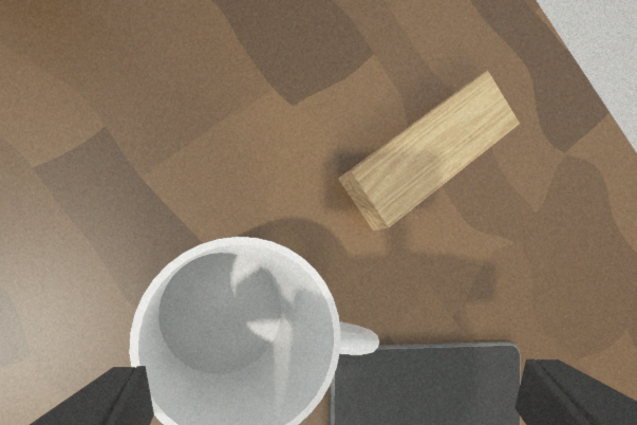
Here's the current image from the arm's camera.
- I want to point straight at the block. In my camera view, up or down?
[A] up [B] down
- [A]
- I want to point straight at the phone. In my camera view, up or down?
[A] down [B] up
- [A]
- I want to point straight at the spot at (265,186). In my camera view, up or down?
[A] down [B] up
- [B]
- I want to point straight at the spot at (214,79). In my camera view, up or down?
[A] down [B] up
- [B]
- Robot self-check: advance 9.2 cm in gripper direction; still short of the mug?
[A] Yes [B] No
- [A]
- In the direction the gripper is pointing, how far off is the block?
[A] 11.6 cm [B] 6.9 cm [C] 19.7 cm [D] 4.1 cm
- [C]
